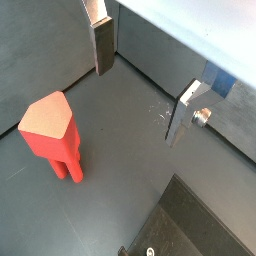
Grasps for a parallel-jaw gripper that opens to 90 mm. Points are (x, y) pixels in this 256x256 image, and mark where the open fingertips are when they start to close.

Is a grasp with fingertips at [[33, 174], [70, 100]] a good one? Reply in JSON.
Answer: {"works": true}

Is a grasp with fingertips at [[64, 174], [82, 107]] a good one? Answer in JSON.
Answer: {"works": true}

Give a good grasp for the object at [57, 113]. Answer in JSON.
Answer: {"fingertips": [[21, 157], [81, 117]]}

